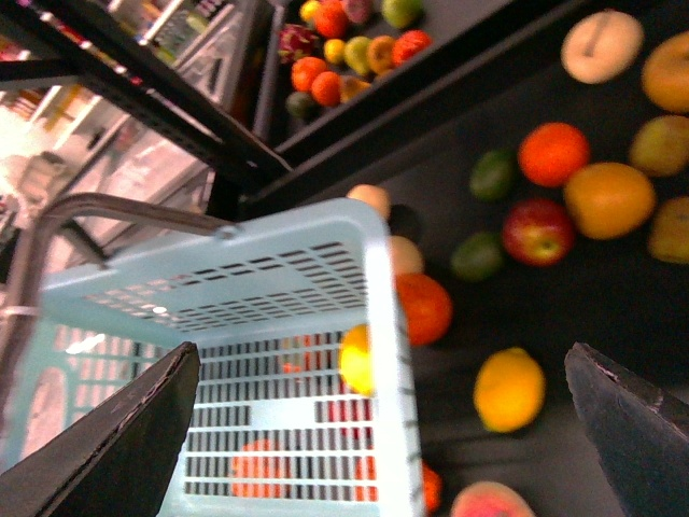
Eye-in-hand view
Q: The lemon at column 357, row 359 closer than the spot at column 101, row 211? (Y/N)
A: N
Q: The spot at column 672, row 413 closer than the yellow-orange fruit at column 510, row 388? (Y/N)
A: Y
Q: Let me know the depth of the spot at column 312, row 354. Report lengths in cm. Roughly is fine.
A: Around 51 centimeters
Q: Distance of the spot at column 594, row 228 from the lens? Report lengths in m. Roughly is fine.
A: Around 0.48 meters
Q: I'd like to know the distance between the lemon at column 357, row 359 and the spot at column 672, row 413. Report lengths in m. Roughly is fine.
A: Around 0.38 meters
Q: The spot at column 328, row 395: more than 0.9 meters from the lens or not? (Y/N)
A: N
